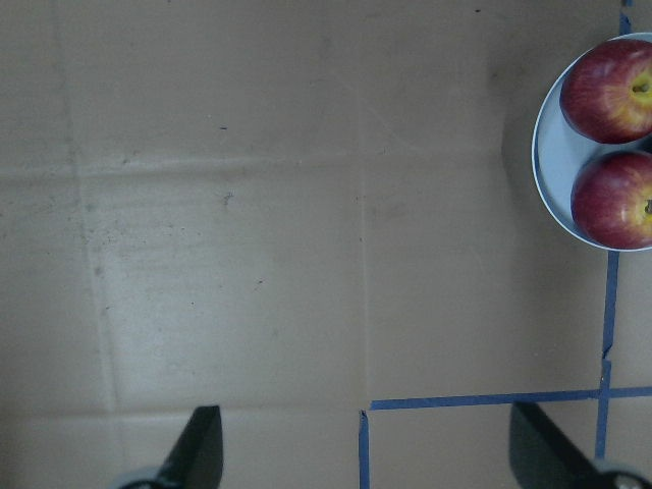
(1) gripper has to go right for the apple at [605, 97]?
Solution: Yep
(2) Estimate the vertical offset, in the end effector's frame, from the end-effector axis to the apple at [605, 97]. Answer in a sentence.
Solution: In tool coordinates, the vertical delta from the gripper's pointing axis to the apple at [605, 97] is 14.6 centimeters up.
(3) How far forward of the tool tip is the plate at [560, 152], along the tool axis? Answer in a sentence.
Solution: Moving straight along its axis, the tool tip reaches the level of the plate after 26.4 centimeters.
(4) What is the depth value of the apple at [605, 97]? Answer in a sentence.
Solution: The camera is separated from the apple at [605, 97] by 34.2 centimeters.
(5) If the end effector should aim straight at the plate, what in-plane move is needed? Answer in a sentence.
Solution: To aim the arm at the plate, jog it 18.8 centimeters right and 11.3 centimeters up.
